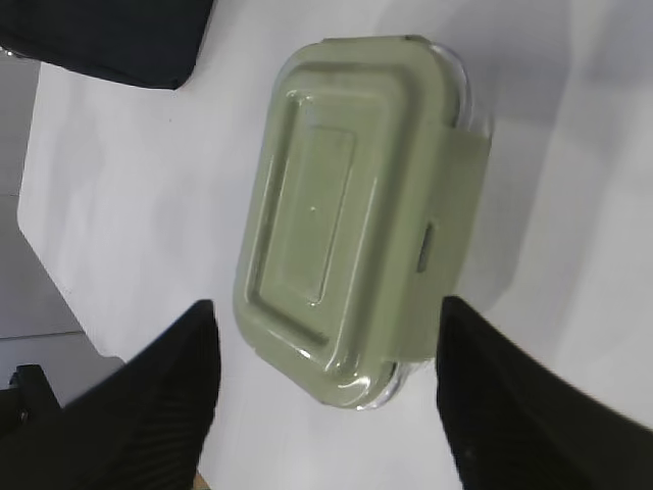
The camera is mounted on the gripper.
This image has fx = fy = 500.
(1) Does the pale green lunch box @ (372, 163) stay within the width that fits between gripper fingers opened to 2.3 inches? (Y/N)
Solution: N
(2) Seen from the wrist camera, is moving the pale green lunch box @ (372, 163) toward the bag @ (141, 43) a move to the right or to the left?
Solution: Left
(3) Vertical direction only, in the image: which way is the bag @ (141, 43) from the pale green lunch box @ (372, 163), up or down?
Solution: Up
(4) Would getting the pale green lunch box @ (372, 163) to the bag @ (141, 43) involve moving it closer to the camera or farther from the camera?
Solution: Farther
